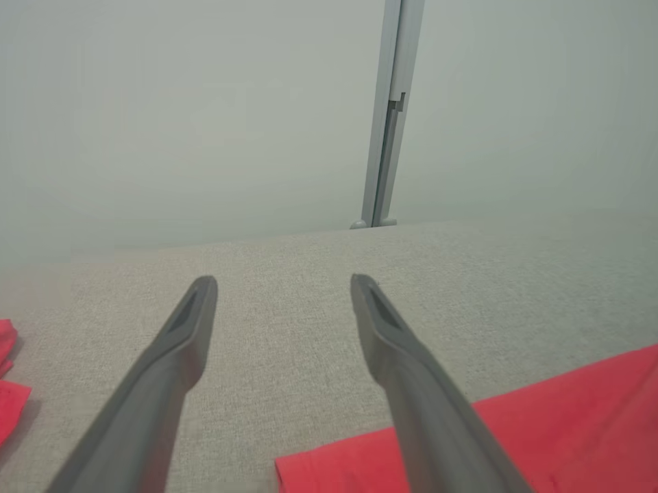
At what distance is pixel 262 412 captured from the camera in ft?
0.68

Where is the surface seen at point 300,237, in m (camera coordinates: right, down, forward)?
(-0.036, -0.010, 0.423)

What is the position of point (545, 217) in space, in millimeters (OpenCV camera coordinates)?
(313, -43, 526)

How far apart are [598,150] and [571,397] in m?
0.87

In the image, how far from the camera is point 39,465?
0.552 ft

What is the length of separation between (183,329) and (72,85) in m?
0.61

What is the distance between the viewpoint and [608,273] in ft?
1.21

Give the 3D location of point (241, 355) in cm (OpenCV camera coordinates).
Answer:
(-6.4, 8.0, 24.3)

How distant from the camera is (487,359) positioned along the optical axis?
25.4 centimetres

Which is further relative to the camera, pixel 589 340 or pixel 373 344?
pixel 589 340

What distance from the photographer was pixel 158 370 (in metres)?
0.06

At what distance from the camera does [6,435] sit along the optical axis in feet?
0.55

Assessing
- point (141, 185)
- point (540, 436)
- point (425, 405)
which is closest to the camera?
point (425, 405)

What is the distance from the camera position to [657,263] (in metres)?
0.40

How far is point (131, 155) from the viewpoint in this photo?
0.55 m

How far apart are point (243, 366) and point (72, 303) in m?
0.19

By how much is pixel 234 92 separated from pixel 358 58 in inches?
8.91

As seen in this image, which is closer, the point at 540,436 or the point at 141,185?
the point at 540,436

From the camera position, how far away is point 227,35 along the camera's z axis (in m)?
0.52

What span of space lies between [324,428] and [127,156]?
1.838 feet

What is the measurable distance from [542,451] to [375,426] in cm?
8.5

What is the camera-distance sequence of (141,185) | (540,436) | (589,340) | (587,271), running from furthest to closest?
(141,185) > (587,271) > (589,340) > (540,436)

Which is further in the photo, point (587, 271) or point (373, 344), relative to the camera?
point (587, 271)
